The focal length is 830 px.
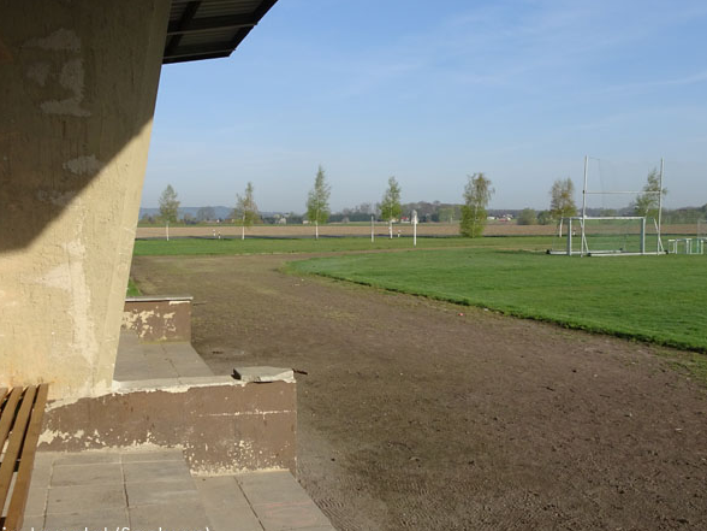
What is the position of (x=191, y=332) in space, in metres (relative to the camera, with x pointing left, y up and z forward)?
(2.65, -1.10, 13.52)

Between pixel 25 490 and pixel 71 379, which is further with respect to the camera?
pixel 71 379

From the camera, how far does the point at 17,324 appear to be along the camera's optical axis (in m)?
5.84

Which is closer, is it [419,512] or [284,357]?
[419,512]

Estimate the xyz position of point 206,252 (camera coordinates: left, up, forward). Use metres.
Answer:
(6.99, 0.62, 39.10)

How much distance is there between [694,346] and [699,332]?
1301 mm

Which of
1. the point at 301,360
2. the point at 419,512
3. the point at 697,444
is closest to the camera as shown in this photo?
the point at 419,512

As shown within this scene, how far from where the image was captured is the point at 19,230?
18.7ft

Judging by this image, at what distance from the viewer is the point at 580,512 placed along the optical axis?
211 inches

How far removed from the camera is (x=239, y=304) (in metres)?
17.7

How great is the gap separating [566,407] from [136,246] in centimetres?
3989

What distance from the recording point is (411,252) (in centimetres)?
3949

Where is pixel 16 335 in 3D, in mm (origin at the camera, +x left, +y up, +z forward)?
(2398, -496, 5840)

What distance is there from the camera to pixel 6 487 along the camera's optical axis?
3773mm

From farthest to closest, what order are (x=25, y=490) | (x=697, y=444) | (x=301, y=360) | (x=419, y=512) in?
(x=301, y=360)
(x=697, y=444)
(x=419, y=512)
(x=25, y=490)

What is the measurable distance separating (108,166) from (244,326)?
8.62 meters

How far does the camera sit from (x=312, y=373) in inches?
399

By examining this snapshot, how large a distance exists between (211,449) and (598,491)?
2.79m

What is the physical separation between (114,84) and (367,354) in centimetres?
654

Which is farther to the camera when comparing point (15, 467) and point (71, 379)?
point (71, 379)

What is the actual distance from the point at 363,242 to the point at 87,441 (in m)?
47.5

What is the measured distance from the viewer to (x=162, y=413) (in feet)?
19.8

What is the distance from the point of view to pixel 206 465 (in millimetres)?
6108
